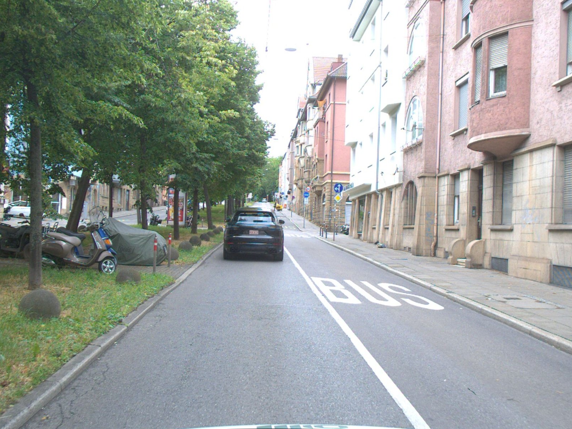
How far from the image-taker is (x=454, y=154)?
865 inches

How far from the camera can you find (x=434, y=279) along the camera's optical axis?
14.8 metres

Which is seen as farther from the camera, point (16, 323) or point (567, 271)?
point (567, 271)

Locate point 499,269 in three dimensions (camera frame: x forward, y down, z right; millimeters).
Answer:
(17425, 1574, 6381)

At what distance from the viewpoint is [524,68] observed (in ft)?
52.6

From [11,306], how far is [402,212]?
2181cm

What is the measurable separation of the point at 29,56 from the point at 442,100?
60.6 feet

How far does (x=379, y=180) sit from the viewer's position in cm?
3164

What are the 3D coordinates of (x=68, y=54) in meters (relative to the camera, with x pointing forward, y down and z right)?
(8.53, -2.28, -3.24)

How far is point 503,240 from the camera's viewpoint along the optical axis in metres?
17.3

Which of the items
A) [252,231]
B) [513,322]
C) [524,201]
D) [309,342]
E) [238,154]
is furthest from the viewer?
[238,154]

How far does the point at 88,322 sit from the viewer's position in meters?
7.12

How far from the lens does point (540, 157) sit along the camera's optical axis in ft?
50.0

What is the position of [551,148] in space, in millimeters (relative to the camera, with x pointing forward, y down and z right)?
(14708, -1592, 6678)

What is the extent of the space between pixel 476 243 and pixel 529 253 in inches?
111

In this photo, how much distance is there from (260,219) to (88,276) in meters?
7.51

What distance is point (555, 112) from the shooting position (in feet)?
47.9

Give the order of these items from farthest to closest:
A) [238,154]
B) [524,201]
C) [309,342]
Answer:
[238,154] → [524,201] → [309,342]

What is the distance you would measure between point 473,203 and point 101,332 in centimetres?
1610

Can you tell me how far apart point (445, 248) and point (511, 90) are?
7796 millimetres

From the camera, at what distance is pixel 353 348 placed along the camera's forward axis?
22.0ft

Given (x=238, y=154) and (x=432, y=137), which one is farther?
(x=238, y=154)
